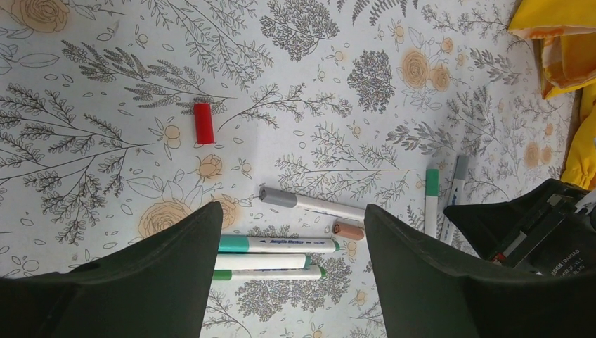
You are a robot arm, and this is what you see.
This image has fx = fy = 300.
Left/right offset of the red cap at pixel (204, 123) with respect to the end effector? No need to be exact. Left by 7 centimetres.
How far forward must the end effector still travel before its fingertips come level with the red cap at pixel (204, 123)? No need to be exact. About 9 centimetres.
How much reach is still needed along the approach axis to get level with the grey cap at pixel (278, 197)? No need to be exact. About 7 centimetres.
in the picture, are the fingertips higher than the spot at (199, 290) Yes.
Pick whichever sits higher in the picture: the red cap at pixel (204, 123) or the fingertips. The red cap at pixel (204, 123).
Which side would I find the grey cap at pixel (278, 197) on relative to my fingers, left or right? Left.
